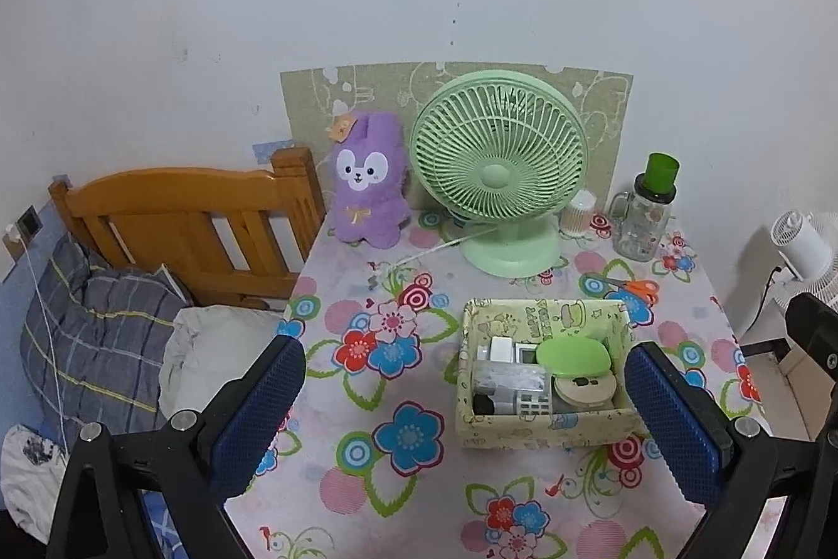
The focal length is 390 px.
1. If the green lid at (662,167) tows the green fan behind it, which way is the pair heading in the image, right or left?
right
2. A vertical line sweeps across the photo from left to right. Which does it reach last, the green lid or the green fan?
the green lid
